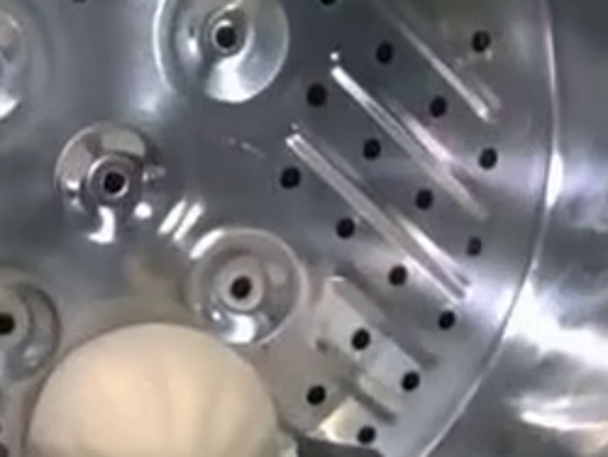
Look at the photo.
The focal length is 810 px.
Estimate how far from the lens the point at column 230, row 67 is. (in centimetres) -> 23.4 cm
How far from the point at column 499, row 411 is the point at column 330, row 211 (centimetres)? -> 8.1 cm
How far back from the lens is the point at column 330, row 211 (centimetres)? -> 25.3 cm
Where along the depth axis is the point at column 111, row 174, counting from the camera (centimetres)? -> 22.6 cm
